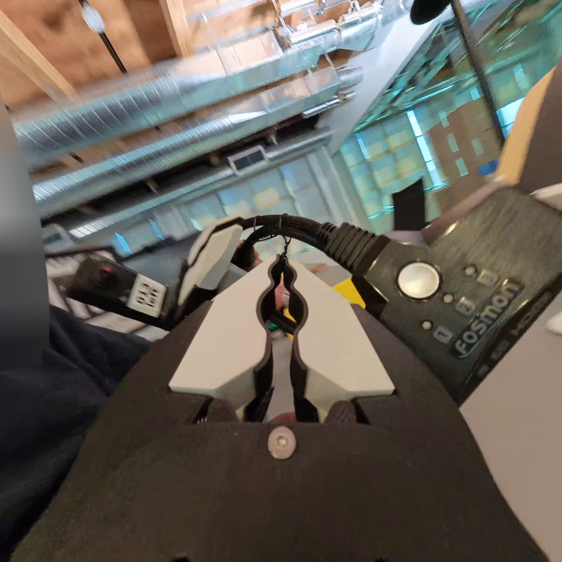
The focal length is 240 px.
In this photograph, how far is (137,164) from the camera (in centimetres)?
300.2

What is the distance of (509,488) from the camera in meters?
0.190

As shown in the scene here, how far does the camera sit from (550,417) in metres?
0.224

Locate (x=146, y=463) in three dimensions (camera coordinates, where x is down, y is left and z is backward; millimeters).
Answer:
(36, 26, -46)

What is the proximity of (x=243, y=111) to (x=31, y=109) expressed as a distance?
213.3 cm

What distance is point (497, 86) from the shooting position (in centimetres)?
340.4

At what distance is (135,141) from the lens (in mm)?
2929

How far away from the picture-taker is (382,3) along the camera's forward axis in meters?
2.446

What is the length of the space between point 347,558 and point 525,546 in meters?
0.032

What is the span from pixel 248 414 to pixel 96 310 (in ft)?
2.042

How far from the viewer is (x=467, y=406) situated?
0.889 ft

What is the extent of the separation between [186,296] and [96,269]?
97mm

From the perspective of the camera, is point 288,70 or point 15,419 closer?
point 15,419

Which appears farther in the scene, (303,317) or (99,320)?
(99,320)

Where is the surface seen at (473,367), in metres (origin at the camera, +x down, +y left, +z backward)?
(0.033, -0.075, -0.091)

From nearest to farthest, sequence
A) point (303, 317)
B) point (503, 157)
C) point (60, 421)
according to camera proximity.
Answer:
point (303, 317) < point (60, 421) < point (503, 157)

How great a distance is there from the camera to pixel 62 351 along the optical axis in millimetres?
285
